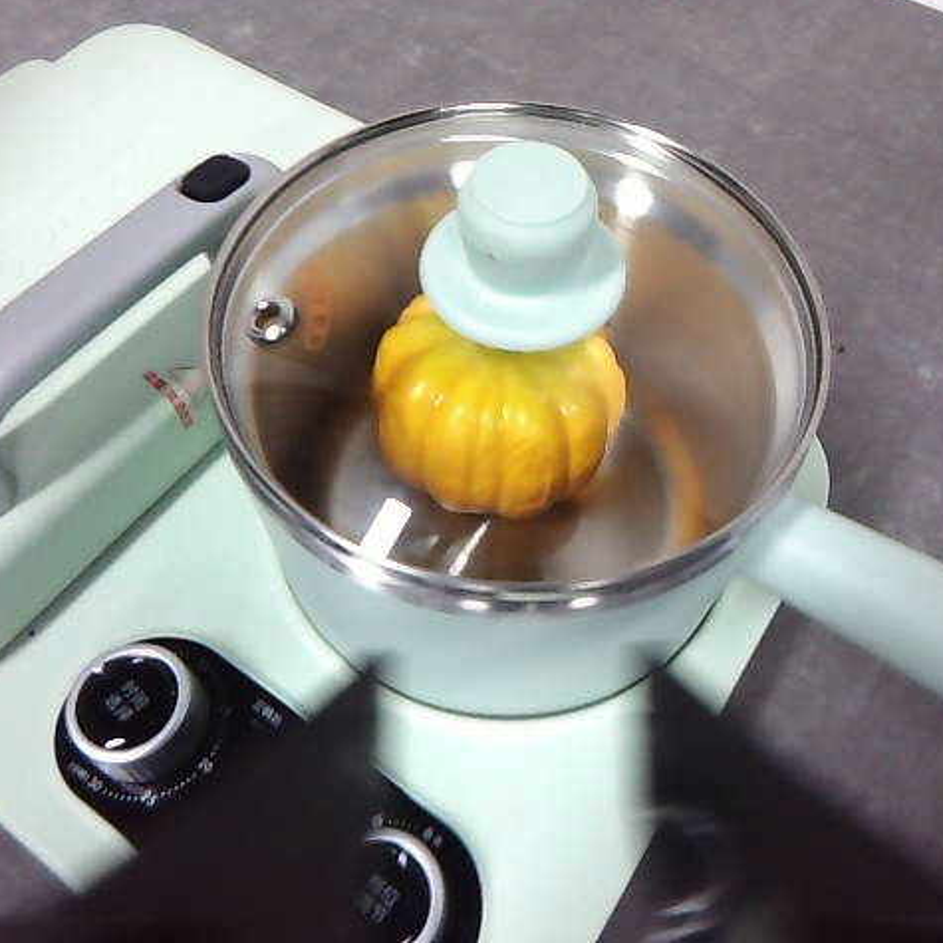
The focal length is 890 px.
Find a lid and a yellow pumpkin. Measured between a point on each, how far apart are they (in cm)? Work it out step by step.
Lid: pixel (715, 328), depth ≈ 25.9 cm
Yellow pumpkin: pixel (499, 431), depth ≈ 26.4 cm
Gap across the image ≈ 6.9 cm
Depth gap = 26.4 - 25.9 = 0.5 cm
Straight-line distance = √(gap across the image² + depth gap²) = √(6.9² + 0.5²) = 6.9 cm
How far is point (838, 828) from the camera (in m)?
0.077
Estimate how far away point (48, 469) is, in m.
0.263
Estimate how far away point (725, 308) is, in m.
0.255
